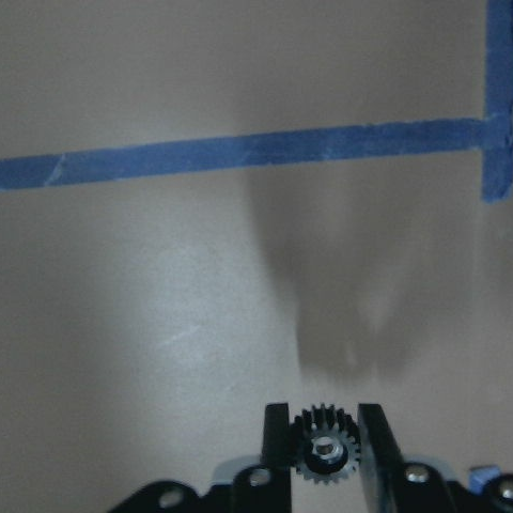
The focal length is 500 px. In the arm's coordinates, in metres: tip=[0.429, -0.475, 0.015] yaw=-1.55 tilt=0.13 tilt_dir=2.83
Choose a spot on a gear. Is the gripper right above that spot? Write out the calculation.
Gear: pixel (325, 435)
Going straight down, the gripper lands at: (323, 435)
Gap right in the picture ≈ 0.000 m
Gap up in the picture ≈ 0.005 m
Picture right, in the arm's axes = (cos(yaw), sin(yaw)) = (cos(-1.55), sin(-1.55)) = (0.021, -1.000)
Picture up, in the arm's axes = (-sin(yaw), cos(yaw)) = (1.000, 0.021)
Move = gap right × picture right + gap up × picture up = 0.000 × (0.021, -1.000) + 0.005 × (1.000, 0.021) = (0.005, 0.000) m
Goal = tip + move = (0.429, -0.475) + (0.005, 0.000) = (0.434, -0.475) m
Distance to move = √(0.005² + 0.000²) = 0.005 m
Lined up (within 0.02 m)? 0.005 < 0.02, so yes
